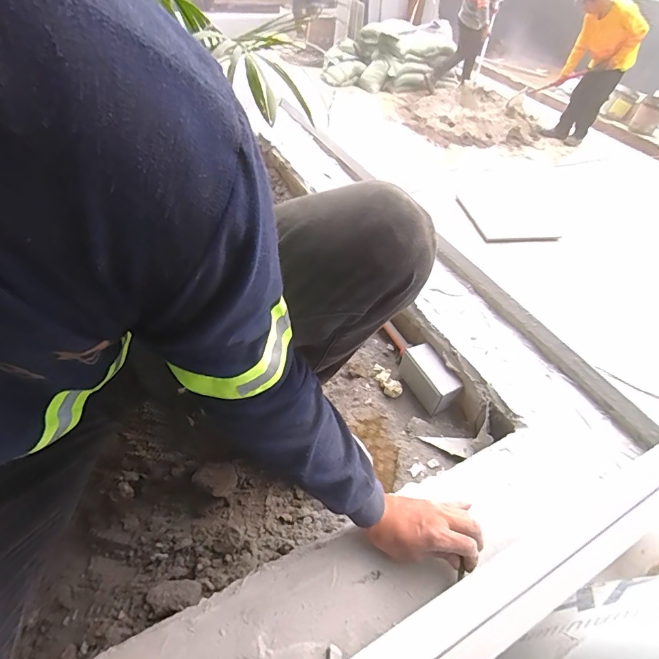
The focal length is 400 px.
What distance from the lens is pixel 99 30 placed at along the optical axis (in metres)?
0.12

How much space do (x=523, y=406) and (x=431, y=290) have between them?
1.001ft

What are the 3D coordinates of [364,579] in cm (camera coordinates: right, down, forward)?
(4.2, 29.8, 47.4)

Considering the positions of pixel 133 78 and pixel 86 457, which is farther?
pixel 86 457

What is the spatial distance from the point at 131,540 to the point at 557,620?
106.5 centimetres

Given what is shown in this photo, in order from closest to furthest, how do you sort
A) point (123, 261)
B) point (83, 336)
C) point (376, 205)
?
point (123, 261) < point (83, 336) < point (376, 205)

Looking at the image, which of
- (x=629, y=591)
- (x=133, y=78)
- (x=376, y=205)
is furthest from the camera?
(x=629, y=591)

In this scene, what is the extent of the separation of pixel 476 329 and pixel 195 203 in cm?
73.2

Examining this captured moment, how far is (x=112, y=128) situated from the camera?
0.13 m

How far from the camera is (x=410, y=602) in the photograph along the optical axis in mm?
462

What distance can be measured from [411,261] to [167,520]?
21.41 inches

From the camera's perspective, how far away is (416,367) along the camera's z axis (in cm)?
76.6

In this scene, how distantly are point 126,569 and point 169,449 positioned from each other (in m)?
0.17

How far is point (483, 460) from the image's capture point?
614 mm

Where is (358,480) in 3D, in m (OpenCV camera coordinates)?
(0.032, 0.165, 0.436)

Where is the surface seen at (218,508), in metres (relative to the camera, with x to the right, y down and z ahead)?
(-0.171, 0.277, 0.618)

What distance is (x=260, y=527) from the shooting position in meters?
0.59

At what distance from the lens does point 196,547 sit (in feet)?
1.84

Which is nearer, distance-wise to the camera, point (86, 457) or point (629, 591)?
point (86, 457)

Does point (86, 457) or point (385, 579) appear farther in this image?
point (385, 579)

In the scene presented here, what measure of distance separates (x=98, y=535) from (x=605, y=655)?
931mm

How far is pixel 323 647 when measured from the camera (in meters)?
0.43

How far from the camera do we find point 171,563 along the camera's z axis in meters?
0.55
